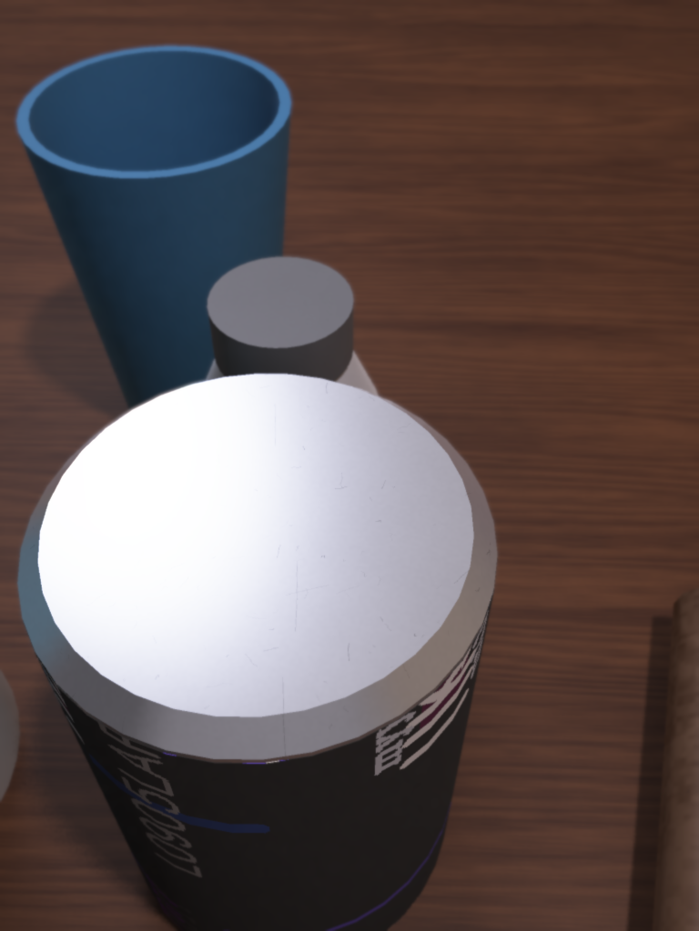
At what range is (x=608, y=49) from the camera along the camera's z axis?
49.9 cm

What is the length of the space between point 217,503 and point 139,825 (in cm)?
5.7

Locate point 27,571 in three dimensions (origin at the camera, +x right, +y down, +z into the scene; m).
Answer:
(-0.048, 0.016, 0.139)

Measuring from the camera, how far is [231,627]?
0.13 meters

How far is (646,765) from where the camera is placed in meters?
0.23

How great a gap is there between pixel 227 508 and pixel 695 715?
132 millimetres

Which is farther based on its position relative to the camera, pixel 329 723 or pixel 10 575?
pixel 10 575

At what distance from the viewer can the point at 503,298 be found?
14.01 inches

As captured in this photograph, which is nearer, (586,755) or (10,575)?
(586,755)

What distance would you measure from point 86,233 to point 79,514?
116 mm

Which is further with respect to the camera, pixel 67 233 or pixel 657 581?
pixel 657 581

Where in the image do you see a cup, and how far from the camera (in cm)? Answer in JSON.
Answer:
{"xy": [160, 218], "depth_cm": 22.7}

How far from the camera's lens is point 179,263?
0.24m

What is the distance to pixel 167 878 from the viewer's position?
172 millimetres

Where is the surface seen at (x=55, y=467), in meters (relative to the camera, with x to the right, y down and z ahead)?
(-0.094, 0.001, 0.298)

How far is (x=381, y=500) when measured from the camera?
0.477 feet

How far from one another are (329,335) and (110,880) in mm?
134

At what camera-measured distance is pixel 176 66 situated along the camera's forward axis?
264mm
